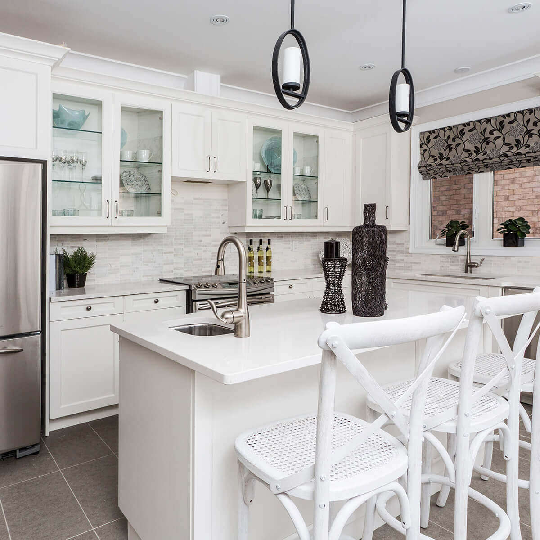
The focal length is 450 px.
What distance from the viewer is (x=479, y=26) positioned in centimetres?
305

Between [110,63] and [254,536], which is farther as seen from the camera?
[110,63]

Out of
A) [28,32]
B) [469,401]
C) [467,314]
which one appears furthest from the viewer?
[28,32]

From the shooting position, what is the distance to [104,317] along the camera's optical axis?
3.06 meters

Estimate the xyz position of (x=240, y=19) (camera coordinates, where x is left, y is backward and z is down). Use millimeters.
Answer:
(192, -2947, -1631)

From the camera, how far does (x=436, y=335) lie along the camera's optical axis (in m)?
1.22

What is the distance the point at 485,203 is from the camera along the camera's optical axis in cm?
404

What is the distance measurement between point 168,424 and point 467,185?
12.1 feet

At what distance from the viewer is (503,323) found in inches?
136

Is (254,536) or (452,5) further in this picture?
(452,5)

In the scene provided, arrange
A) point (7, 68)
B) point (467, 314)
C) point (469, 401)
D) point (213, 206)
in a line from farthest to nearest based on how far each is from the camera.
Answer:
point (213, 206), point (7, 68), point (467, 314), point (469, 401)

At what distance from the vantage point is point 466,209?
421cm

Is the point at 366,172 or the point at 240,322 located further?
the point at 366,172

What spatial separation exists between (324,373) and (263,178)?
10.7 feet

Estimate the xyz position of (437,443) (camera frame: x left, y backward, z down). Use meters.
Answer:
(-0.60, -1.62, 0.62)

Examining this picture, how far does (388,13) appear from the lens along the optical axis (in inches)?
113

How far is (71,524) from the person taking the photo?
6.52ft

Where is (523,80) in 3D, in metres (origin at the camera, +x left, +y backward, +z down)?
(-2.04, -3.66, -1.53)

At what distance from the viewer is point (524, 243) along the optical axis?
12.3 ft

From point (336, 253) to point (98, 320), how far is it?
1807mm

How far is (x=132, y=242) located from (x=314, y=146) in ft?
6.50

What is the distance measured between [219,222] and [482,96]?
8.43 ft

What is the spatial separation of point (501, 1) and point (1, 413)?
12.3 feet
